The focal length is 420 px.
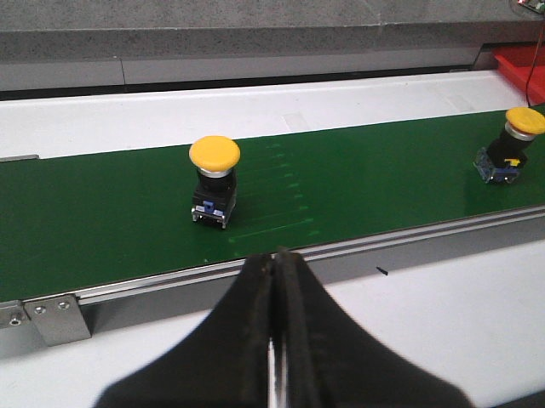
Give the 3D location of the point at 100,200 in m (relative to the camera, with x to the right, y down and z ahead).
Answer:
(-0.151, 0.013, 0.366)

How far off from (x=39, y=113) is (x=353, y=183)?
41.0 cm

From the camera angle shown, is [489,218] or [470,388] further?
[489,218]

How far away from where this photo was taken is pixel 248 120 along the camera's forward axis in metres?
0.580

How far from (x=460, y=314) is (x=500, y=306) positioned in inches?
1.76

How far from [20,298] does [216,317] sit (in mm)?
276

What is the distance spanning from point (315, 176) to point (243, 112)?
0.216 m

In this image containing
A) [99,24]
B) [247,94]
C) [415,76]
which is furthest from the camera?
[415,76]

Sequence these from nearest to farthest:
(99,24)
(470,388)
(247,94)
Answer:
(470,388)
(99,24)
(247,94)

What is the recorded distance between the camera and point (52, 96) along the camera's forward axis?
0.575 meters

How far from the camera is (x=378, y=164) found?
1.433ft

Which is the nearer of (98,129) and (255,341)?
(255,341)

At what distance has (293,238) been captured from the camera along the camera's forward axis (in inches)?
14.07

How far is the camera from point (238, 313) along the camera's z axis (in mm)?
83

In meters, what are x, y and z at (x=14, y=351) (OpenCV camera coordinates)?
(-0.207, 0.133, 0.336)

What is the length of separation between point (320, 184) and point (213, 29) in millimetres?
282

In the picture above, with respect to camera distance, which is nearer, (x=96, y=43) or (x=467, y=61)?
(x=96, y=43)

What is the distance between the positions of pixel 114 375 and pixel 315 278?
0.297 m

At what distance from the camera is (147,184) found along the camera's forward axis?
38.5 cm

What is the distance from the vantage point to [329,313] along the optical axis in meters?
0.084

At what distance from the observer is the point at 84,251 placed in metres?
0.328

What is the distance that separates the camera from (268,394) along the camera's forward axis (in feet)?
0.232

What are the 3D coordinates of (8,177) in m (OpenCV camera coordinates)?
(-0.234, -0.007, 0.373)
